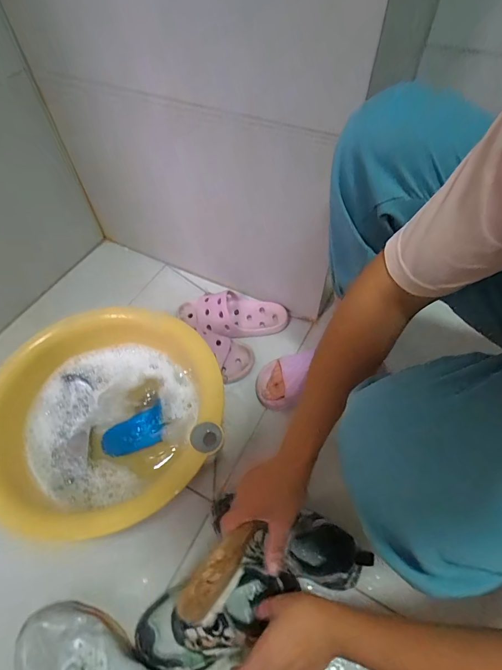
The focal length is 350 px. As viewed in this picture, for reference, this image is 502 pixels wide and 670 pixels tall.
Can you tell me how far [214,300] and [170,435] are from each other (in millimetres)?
302

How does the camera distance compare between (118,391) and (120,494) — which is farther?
(118,391)

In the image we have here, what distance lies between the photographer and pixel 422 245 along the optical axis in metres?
0.300

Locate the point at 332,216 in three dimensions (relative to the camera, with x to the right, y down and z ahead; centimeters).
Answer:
(10.0, -14.4, 43.5)

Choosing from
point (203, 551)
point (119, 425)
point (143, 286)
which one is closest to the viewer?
point (203, 551)

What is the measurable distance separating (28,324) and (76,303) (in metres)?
0.107

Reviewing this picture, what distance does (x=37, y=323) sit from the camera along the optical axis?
29.88 inches

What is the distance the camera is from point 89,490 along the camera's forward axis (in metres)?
0.516

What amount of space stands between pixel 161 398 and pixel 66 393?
171 mm

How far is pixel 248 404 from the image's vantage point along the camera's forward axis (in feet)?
2.132

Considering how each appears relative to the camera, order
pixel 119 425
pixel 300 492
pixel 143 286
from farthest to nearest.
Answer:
pixel 143 286, pixel 119 425, pixel 300 492

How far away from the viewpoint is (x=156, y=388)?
24.17 inches

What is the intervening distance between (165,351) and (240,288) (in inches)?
10.38

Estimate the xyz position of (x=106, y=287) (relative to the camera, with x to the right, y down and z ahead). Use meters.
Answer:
(-0.341, -0.111, 0.821)

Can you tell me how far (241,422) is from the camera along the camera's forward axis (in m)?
0.629

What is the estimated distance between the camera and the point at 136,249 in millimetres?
892

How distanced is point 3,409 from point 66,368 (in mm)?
135

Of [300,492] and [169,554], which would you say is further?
[169,554]

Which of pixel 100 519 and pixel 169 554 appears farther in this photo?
pixel 169 554

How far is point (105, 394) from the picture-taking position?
0.603m

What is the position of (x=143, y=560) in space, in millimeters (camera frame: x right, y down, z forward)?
(-166, 350, 525)

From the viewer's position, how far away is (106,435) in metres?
0.565

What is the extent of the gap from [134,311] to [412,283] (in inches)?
18.62
